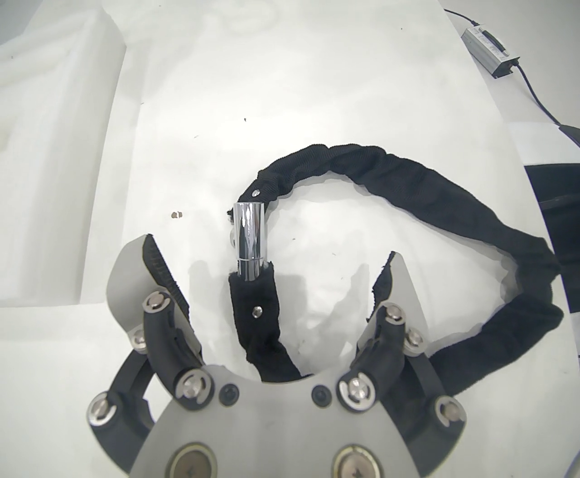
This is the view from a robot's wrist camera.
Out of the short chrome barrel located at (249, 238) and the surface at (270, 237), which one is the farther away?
the surface at (270, 237)
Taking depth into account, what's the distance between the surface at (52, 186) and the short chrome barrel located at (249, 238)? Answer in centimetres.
approximately 16.8 cm
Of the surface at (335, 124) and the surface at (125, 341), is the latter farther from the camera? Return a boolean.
false
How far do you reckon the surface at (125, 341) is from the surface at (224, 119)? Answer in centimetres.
approximately 20.2 cm
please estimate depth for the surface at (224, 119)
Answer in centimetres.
approximately 19.7 cm
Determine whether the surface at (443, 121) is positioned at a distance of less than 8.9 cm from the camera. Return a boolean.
false
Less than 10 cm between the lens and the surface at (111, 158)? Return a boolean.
false
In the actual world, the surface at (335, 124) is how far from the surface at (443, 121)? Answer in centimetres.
approximately 9.3 cm
